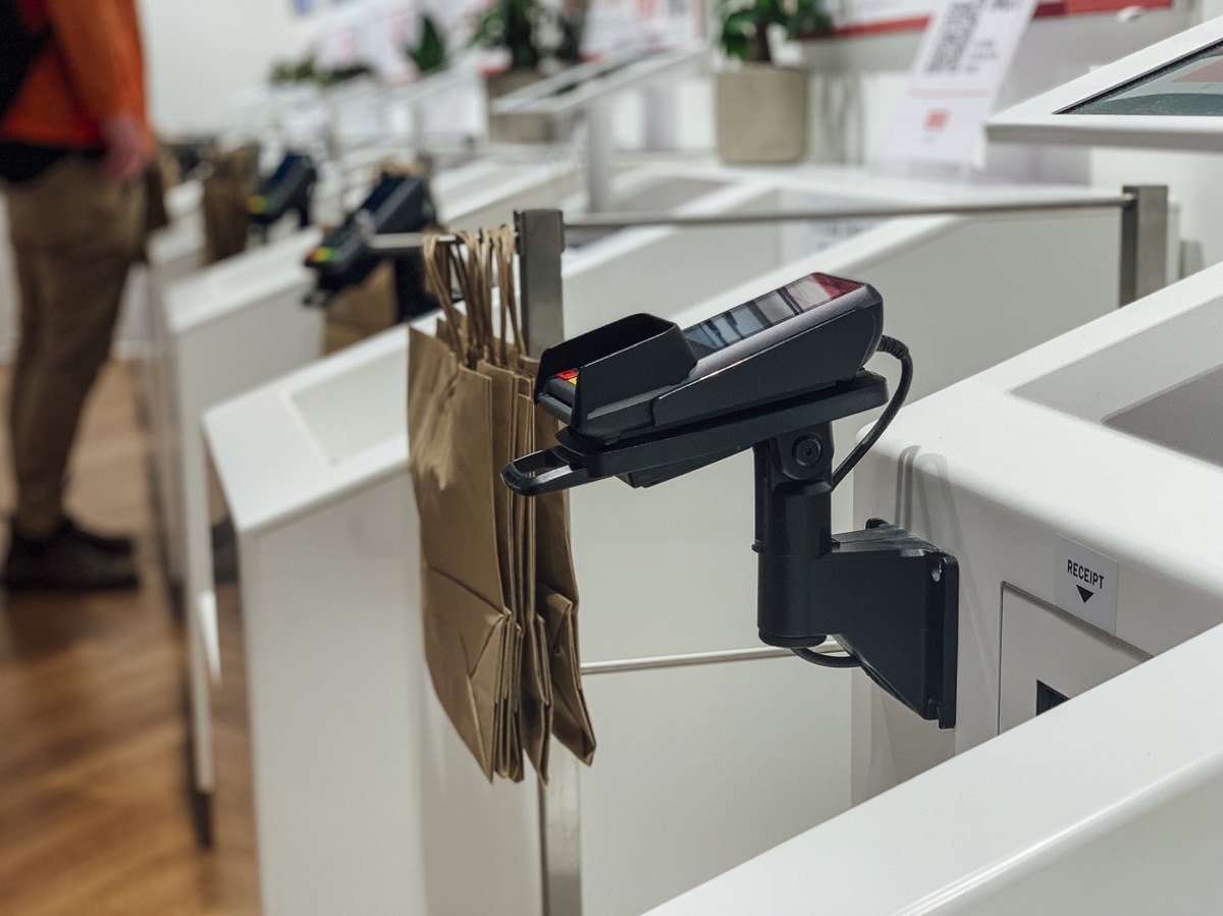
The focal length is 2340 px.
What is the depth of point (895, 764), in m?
1.459
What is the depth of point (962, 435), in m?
1.404
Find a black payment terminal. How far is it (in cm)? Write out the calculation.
Location: (788, 435)
Opposite edges: (623, 318), (956, 655)
Span in the image = sqrt((956 - 623)**2 + (655 - 318)**2) = 474 px
Real span ~ 27.1 cm
Distance from the camera = focal length * real span / span in the image = 2340 * 27.1 / 474 = 133.8 cm
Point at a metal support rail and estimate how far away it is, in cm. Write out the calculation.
Location: (1132, 233)
Opposite edges: (368, 239), (1163, 227)
Span in the image = sqrt((1163 - 368)**2 + (239 - 227)**2) = 795 px
Real span ~ 65.6 cm
Distance from the camera = focal length * real span / span in the image = 2340 * 65.6 / 795 = 193.1 cm
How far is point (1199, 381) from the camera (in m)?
1.432
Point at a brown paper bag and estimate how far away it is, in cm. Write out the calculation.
Location: (491, 523)
Opposite edges: (463, 233), (521, 776)
Span in the image = sqrt((521 - 463)**2 + (776 - 233)**2) = 546 px
Real span ~ 38.4 cm
Distance from the camera = focal length * real span / span in the image = 2340 * 38.4 / 546 = 164.6 cm
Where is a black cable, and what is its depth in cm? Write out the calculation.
Location: (888, 410)
Opposite edges: (807, 659), (907, 348)
Span in the image = sqrt((907 - 807)**2 + (659 - 348)**2) = 327 px
Real span ~ 19.8 cm
Distance from the camera = focal length * real span / span in the image = 2340 * 19.8 / 327 = 141.7 cm
